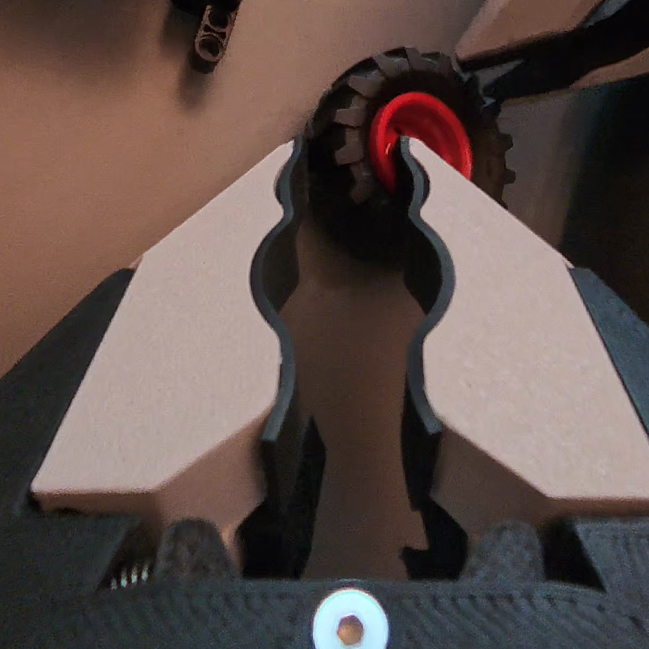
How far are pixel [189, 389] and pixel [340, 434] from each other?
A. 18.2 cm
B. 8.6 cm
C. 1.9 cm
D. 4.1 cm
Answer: B. 8.6 cm
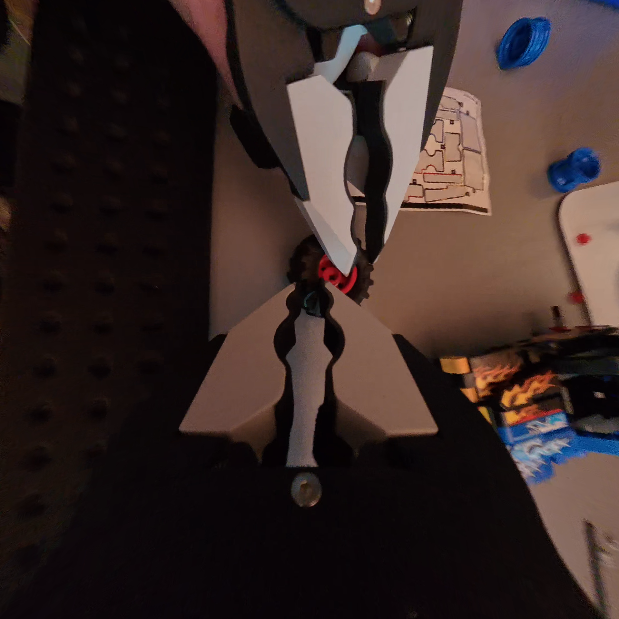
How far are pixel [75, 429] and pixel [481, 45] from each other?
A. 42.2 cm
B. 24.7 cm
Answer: A. 42.2 cm
